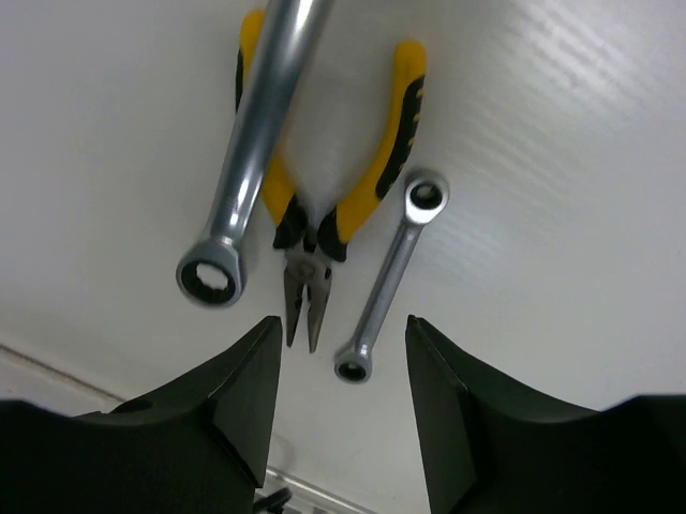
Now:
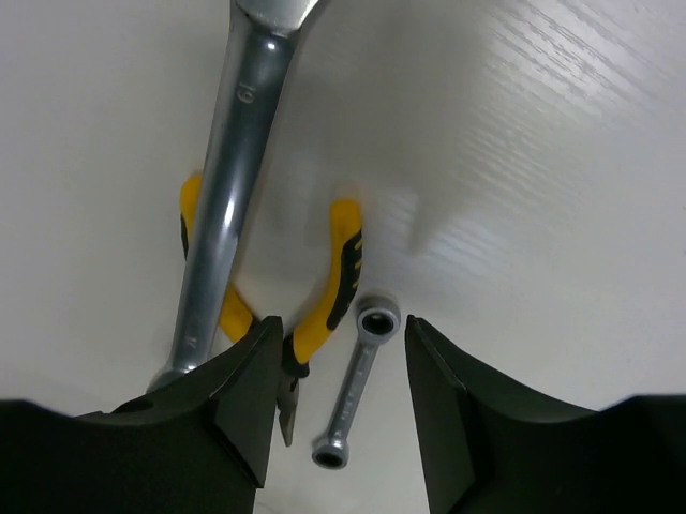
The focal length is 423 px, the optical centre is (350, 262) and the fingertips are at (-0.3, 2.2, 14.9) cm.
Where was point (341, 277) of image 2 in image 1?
[398, 131]
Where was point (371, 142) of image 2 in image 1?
out of view
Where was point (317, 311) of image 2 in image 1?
[366, 176]
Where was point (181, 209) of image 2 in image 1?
[241, 43]
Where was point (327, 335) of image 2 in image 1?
[374, 206]
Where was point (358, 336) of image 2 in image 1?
[403, 215]
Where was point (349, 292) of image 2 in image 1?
[404, 152]
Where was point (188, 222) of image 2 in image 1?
[246, 60]
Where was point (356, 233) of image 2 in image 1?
[420, 76]
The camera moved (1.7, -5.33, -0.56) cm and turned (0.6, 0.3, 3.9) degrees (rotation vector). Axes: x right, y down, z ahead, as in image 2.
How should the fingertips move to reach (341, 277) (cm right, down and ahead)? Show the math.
Match in image 1: (398, 131)
Lens distortion: small
Corrected for the turn = (398, 131) rotated by (-0.6, -0.3, -3.9) degrees = (387, 133)
Disparity in y = 133 - 277 = -144 px
Pixels from centre = 133 - 262 = -129 px
Depth = (focal length * move down - pixels from centre * move ahead) / disparity = (423 * (-5.33) - (-129) * (-0.56)) / (-144) = (-2254.59 - 72.24) / (-144) = -2326.83 / (-144) = 16.2 cm
Right of the camera = (x - centre x) * depth / focal length = (341 - 350) * 16.2 / 423 = -0.3 cm
Down from the camera = (y - centre y) * depth / focal length = (277 - 262) * 16.2 / 423 = 0.6 cm
From the fingertips = (right, down, depth) - fingertips = (-0.3, 0.6, 16.2) - (-0.3, 2.2, 14.9) = (0.0, -1.6, 1.3) cm
Is that point where the fingertips would close? no
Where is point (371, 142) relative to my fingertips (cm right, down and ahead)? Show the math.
Match in image 1: out of view, so can't triangulate
Depth by eye: about 14.0 cm
Right of the camera = (x - centre x) * depth / focal length = (371 - 350) * 14.0 / 423 = 0.7 cm
Down from the camera = (y - centre y) * depth / focal length = (142 - 262) * 14.0 / 423 = -4.0 cm
From the fingertips = (right, down, depth) - fingertips = (0.7, -4.0, 14.0) - (-0.3, 2.2, 14.9) = (1.0, -6.2, -0.9) cm
Is that point where the fingertips would close? no
